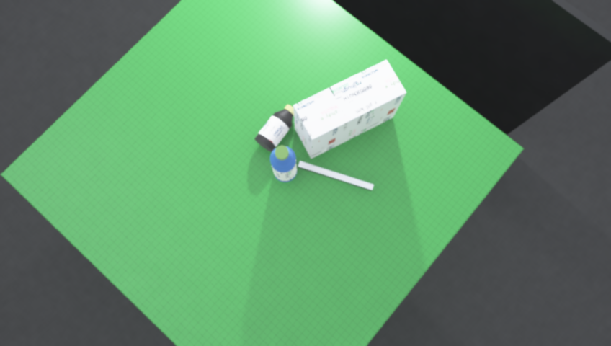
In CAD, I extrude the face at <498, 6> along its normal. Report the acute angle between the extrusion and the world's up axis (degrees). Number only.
90
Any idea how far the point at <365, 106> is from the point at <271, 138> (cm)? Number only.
24.8
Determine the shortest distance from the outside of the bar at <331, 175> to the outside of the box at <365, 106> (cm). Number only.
1.8
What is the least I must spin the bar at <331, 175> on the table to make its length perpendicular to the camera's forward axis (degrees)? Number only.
18
